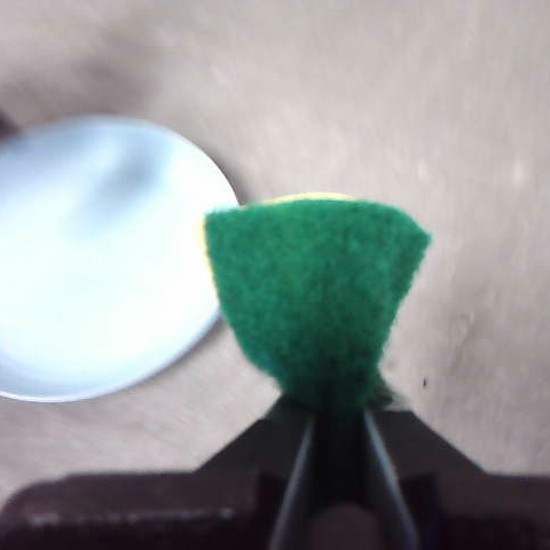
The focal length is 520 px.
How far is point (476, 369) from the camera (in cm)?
33.3
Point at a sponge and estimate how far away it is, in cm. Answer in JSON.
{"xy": [313, 274], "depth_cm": 10.8}
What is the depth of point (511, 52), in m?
0.46
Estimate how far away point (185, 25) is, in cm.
45.1
